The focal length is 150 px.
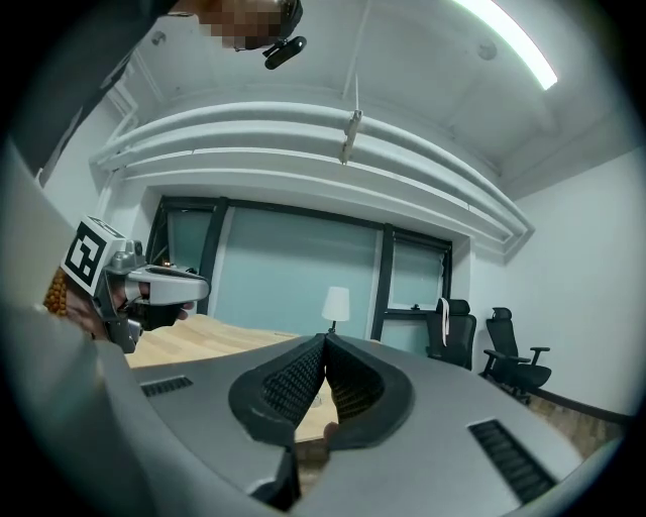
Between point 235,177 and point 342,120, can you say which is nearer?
point 342,120

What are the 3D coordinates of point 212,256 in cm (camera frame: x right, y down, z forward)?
(-104.7, -1.4, 123.7)

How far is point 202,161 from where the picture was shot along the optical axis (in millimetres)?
986

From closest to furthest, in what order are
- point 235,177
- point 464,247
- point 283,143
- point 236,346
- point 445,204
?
point 236,346 → point 283,143 → point 235,177 → point 445,204 → point 464,247

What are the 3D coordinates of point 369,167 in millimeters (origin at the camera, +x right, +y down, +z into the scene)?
(346, -701, 1044)

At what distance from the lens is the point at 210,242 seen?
3.983 ft

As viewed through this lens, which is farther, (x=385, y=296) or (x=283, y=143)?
(x=385, y=296)

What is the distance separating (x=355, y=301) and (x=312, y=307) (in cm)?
41.0

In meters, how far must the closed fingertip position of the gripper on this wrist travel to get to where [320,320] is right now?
1.336

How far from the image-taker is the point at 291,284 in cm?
133.8

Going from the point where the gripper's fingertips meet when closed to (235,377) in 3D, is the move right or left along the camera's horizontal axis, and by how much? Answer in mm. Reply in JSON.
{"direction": "left", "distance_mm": 32}

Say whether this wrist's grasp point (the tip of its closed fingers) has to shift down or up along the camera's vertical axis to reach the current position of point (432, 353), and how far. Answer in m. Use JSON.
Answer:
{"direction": "down", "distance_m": 0.601}

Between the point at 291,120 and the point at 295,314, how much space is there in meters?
1.430

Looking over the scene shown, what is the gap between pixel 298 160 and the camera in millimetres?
1026

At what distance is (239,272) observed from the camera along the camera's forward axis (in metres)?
1.291

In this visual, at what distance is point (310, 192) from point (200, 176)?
3.298ft

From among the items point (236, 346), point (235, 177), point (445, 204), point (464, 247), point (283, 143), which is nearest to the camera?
point (236, 346)

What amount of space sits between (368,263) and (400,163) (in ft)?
2.958

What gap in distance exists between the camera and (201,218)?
1326 mm

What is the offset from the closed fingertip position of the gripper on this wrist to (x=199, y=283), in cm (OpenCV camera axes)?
(-14.0, -2.4, 4.1)

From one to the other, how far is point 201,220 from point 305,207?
1.121 metres

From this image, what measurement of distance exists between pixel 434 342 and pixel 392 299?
0.579 metres

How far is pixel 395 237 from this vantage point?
1.448 meters

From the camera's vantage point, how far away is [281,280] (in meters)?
1.330

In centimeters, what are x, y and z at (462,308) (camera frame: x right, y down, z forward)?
(133.4, 48.4, 113.9)

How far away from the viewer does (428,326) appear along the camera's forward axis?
3.978 feet
